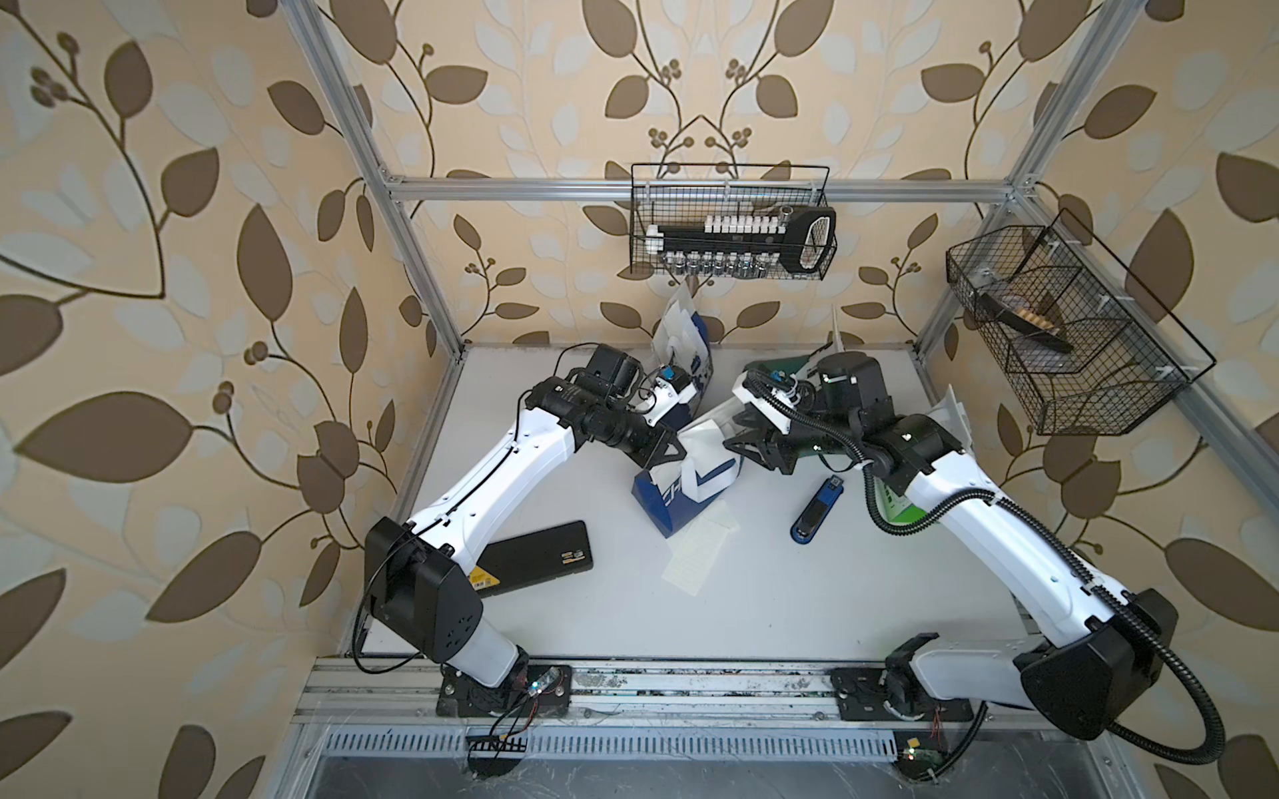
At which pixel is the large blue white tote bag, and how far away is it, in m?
(681, 329), 1.008 m
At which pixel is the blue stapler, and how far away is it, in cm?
(811, 519), 93.9 cm
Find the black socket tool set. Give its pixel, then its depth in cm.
(796, 238), 85.3 cm
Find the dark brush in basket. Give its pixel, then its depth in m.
(1026, 322), 0.757 m
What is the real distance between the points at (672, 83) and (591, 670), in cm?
96.6
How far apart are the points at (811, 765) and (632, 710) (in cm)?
26.6
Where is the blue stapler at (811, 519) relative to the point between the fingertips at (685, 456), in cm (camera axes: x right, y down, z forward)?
25.2, 14.2, 17.5
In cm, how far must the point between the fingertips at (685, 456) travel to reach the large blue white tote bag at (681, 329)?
33.6
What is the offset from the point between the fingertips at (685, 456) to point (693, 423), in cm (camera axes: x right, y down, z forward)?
1.1, -5.2, -1.6
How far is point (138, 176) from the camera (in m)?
0.520
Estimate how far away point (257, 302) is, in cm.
66.6
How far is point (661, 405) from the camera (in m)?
0.697
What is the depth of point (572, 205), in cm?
97.3
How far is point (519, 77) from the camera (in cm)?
80.6
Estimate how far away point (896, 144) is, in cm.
88.3
